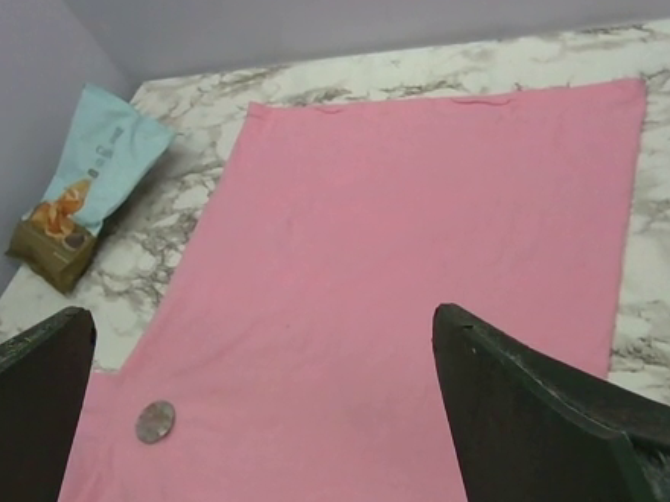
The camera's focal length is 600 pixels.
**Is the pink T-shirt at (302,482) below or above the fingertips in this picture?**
Below

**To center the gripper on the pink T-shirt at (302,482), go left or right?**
Right

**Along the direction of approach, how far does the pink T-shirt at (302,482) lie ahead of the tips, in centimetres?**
8.3 cm

